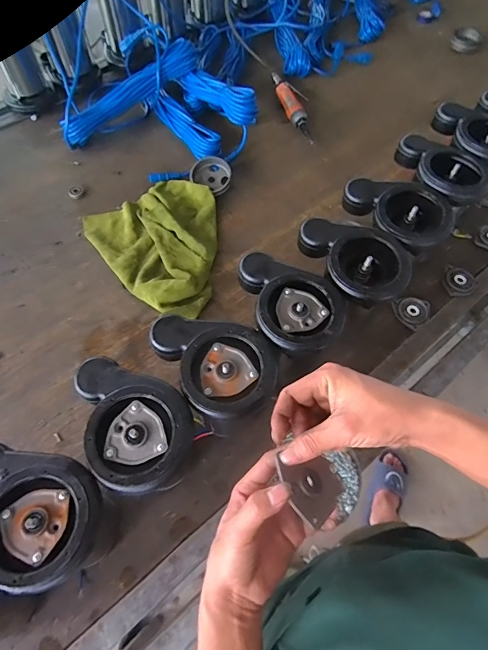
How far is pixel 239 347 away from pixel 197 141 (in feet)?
2.037

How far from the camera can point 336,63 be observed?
1.072 m

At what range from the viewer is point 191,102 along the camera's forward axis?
961mm

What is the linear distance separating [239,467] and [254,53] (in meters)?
1.088

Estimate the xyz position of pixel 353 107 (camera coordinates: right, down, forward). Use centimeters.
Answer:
(28.5, -56.6, 102.2)

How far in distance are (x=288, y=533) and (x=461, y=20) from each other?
1546 millimetres

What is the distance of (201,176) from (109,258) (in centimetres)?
28.2

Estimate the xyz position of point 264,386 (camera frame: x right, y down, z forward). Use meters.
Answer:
(0.024, 0.072, 0.461)

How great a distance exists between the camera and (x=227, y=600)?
0.339m

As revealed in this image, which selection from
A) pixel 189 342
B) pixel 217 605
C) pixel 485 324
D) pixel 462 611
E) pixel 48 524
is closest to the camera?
pixel 462 611

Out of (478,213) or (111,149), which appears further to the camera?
(111,149)

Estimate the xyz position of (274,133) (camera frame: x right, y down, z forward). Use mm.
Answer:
(77, -474, 971)

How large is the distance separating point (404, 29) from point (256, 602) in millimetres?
1540

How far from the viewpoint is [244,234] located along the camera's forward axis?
2.701 feet

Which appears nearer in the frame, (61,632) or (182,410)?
(182,410)

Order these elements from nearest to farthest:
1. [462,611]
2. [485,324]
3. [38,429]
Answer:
[462,611]
[38,429]
[485,324]

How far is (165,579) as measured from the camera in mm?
534

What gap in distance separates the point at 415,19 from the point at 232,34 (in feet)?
2.052

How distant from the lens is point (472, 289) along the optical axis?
0.742 meters

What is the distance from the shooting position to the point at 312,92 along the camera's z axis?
3.381ft

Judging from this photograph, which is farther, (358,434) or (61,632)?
(61,632)

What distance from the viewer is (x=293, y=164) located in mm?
924

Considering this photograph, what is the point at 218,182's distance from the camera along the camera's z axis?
86.1 cm
